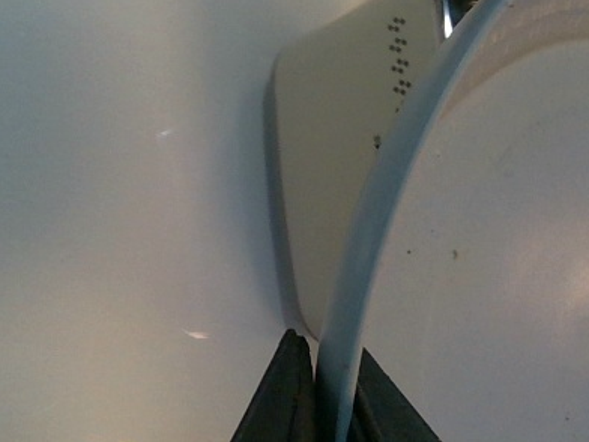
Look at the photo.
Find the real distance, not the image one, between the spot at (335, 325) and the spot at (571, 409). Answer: Estimated: 10.3 centimeters.
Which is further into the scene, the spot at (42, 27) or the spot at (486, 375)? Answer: I'd go with the spot at (42, 27).
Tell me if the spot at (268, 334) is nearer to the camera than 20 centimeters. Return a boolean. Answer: False
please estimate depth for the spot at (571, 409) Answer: Somewhere near 15.9 centimeters.
